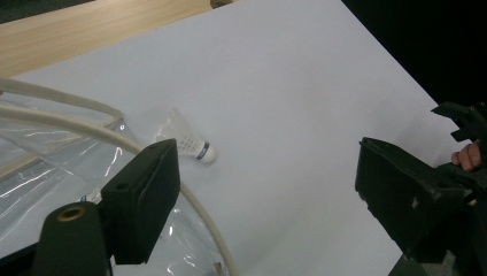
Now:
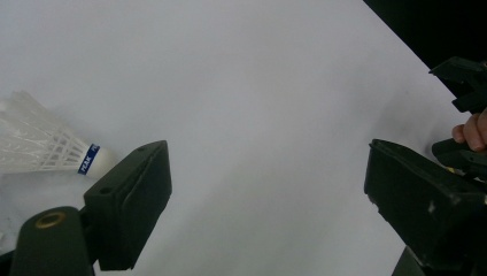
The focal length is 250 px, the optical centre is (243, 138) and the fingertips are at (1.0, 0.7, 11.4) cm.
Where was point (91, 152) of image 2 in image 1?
[206, 145]
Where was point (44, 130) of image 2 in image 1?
[180, 130]
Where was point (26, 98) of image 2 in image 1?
[176, 111]
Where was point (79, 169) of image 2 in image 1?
[198, 155]
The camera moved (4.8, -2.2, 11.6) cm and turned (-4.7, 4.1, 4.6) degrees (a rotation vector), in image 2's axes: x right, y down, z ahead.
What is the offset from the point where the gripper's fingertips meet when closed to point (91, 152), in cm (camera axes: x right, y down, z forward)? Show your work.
Match in image 1: (206, 145)
Lens distortion: small
Corrected for the turn = (206, 145) rotated by (4.7, -4.1, -4.6) degrees = (187, 128)
Disparity in x = 187 - 91 = 96 px
Pixels from centre = 187 - 243 = -56 px
Depth = (focal length * move right - pixels from centre * move ahead) / disparity = (250 * 4.8 - (-56) * 11.6) / 96 = (1200 - (-649.6)) / 96 = 1849.6 / 96 = 19.3 cm
Right of the camera: about -11.9 cm
Down from the camera: about 1.1 cm
Offset = (right, down, depth) - fingertips = (-11.9, 1.1, 19.3) - (1.0, 0.7, 11.4) = (-12.9, 0.4, 7.9) cm
Between the fingers? no
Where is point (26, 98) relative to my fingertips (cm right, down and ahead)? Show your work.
Match in image 1: (176, 111)
Lens distortion: small
Corrected for the turn = (176, 111) rotated by (4.7, -4.1, -4.6) degrees = (153, 96)
Disparity in x = 153 - 26 = 127 px
Pixels from centre = 153 - 243 = -90 px
Depth = (focal length * move right - pixels from centre * move ahead) / disparity = (250 * 4.8 - (-90) * 11.6) / 127 = (1200 - (-1044)) / 127 = 2244 / 127 = 17.7 cm
Right of the camera = (x - centre x) * depth / focal length = (26 - 243) * 17.7 / 250 = -15.4 cm
Down from the camera = (y - centre y) * depth / focal length = (98 - 138) * 17.7 / 250 = -2.8 cm
Offset = (right, down, depth) - fingertips = (-15.4, -2.8, 17.7) - (1.0, 0.7, 11.4) = (-16.4, -3.5, 6.3) cm
Between the fingers? no
